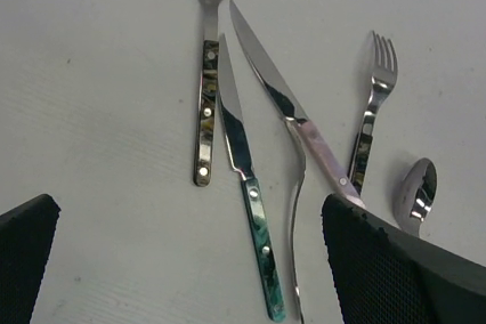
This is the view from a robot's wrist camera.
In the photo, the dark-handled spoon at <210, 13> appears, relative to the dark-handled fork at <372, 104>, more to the left.
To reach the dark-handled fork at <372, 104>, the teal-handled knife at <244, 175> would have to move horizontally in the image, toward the right.
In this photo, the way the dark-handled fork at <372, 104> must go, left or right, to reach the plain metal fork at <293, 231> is left.
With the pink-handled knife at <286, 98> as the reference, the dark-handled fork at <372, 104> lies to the right in the picture.
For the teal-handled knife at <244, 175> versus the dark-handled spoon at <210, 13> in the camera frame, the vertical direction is down.
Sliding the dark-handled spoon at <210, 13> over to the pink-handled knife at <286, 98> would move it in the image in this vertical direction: down.
